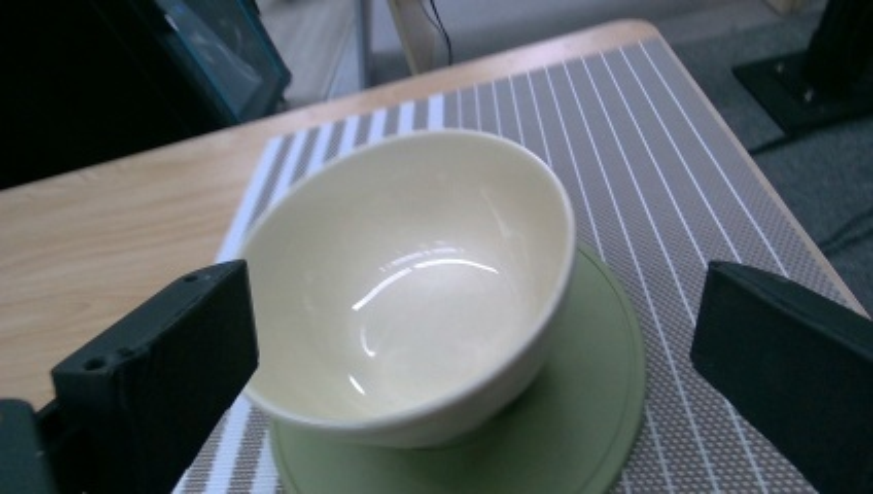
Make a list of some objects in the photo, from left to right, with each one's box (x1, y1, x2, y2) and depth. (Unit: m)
striped placemat: [177, 39, 840, 492]; 0.219 m
white bowl: [239, 130, 574, 447]; 0.209 m
green plate: [270, 249, 644, 494]; 0.156 m

